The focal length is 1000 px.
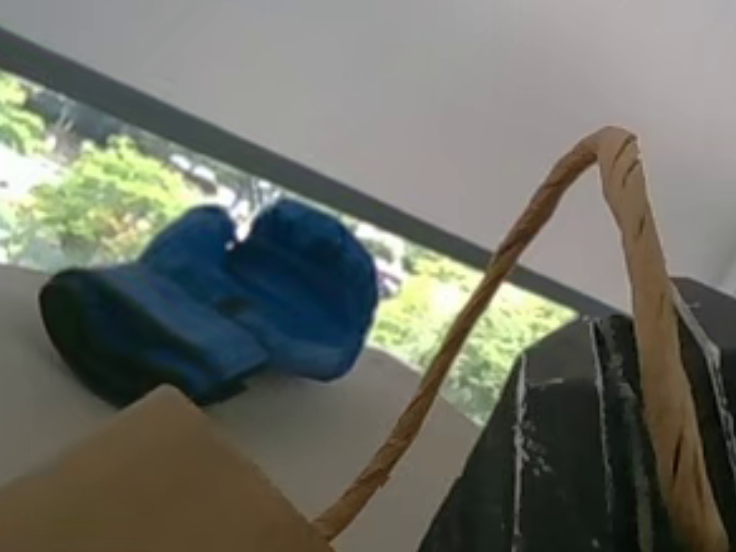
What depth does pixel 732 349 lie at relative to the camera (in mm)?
70

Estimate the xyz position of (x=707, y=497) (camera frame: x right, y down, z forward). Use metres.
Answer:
(0.021, 0.014, 0.058)

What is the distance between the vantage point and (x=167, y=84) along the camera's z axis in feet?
2.833

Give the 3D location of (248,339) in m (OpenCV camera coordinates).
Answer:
(-0.071, 0.039, 0.626)

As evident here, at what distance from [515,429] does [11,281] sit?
607 mm

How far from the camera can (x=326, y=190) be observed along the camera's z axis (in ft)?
3.260

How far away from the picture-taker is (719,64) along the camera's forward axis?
113.3 centimetres

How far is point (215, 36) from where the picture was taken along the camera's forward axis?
2.820 ft

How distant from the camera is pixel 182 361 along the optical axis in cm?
57.0

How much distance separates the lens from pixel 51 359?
565 mm

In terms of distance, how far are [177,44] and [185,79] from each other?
0.032 m

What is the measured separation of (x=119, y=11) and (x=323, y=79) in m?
0.196

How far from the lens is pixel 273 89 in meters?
0.914

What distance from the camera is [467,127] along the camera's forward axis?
40.74 inches

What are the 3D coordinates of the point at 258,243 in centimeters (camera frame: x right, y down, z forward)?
(-8.0, -2.4, 77.3)
